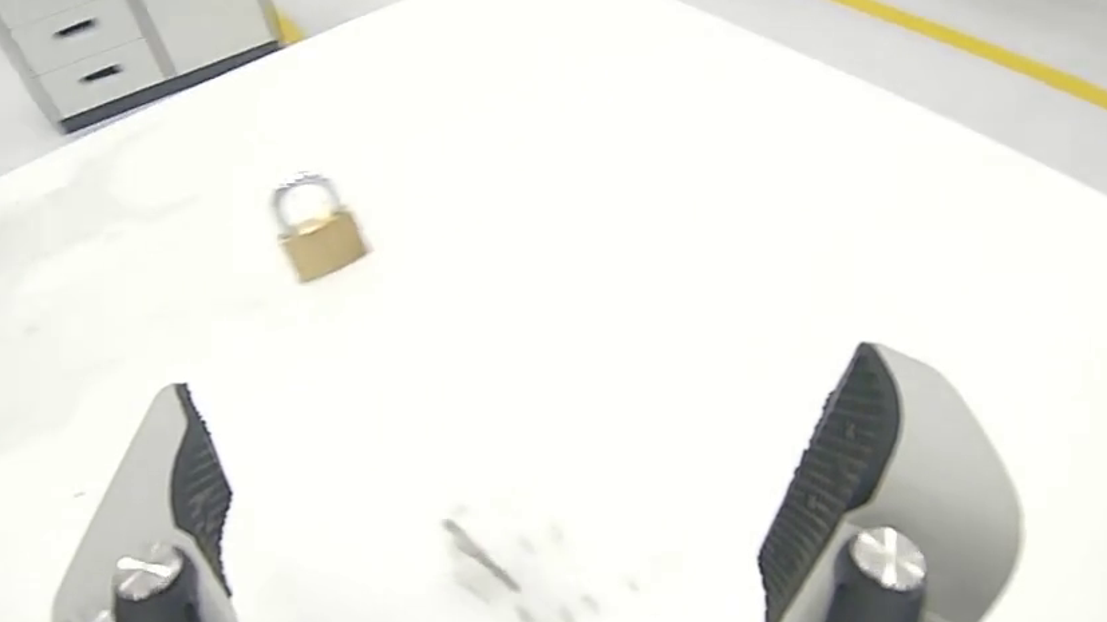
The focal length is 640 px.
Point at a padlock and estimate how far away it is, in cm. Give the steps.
Position in the image: (323, 245)
Edge pixels: (280, 240), (346, 209)
Size in the image = √((346 − 280)² + (240 − 209)²) = 73 px
True size ≈ 3.9 cm
Distance = focal length × true size ÷ size in the image = 640 × 3.9 ÷ 73 = 34.2 cm
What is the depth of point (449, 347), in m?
0.33
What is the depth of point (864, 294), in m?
0.31
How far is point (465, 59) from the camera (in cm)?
50.6
